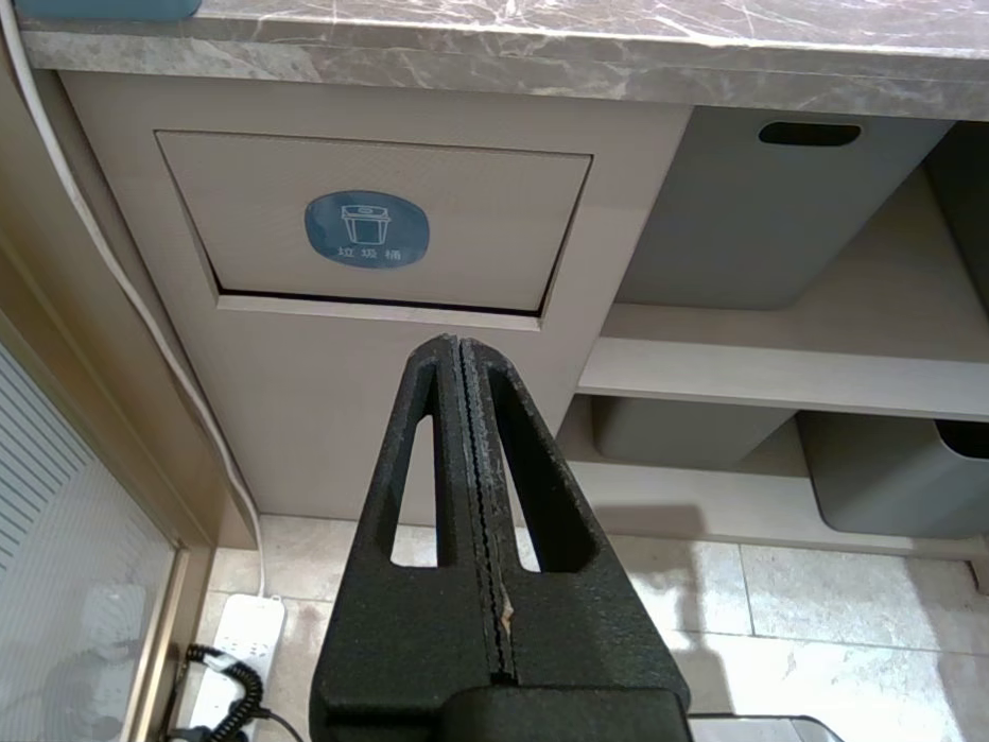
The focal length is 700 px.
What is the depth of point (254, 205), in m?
0.546
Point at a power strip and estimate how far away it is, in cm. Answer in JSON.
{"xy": [253, 614], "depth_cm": 104.5}
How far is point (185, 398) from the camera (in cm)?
74.4
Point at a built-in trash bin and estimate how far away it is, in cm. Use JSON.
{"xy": [927, 479], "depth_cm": 88.1}
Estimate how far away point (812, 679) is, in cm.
102.7
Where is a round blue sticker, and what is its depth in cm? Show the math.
Position in the image: (366, 226)
Opposite edges: (306, 229), (429, 229)
Apparent span = 429 - 306 = 123 px
Physical span ~ 10.0 cm
Distance from the camera = focal length * physical span / apparent span = 700 * 10.0 / 123 = 56.9 cm
